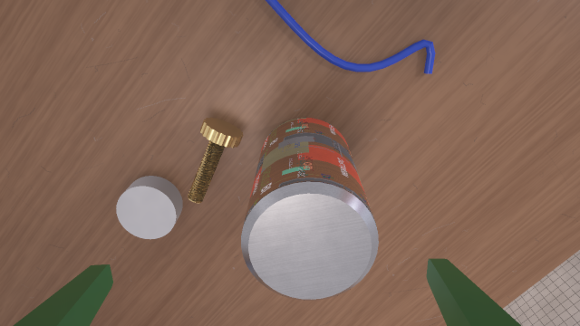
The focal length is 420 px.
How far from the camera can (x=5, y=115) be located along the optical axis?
11.88 inches

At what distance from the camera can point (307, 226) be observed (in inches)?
7.56

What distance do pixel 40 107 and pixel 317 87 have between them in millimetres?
199

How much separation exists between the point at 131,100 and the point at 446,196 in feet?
0.799

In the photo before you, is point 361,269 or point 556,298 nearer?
point 361,269

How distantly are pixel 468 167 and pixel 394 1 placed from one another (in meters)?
0.133

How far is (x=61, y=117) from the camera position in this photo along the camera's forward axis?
30.2cm

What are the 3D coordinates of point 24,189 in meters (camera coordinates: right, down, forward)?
(-0.206, 0.021, 0.323)

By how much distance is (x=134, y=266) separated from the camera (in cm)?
34.7

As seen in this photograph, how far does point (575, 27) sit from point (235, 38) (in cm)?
22.5

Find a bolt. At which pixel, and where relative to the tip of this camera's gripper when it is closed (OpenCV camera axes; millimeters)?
(218, 139), offset (-40, -50, 145)

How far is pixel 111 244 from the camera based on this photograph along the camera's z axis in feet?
1.114

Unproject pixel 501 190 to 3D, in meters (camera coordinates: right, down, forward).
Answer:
(0.161, 0.021, 0.317)

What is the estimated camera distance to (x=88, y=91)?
29.4 centimetres

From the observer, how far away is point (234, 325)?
36.7 cm

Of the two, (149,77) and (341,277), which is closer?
(341,277)

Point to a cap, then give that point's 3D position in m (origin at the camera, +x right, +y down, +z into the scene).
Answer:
(149, 207), at (-0.102, 0.033, 0.305)

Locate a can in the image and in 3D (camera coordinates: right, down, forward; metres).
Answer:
(308,215), at (0.008, 0.024, 0.190)

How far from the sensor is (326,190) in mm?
187

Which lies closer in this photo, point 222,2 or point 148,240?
point 222,2
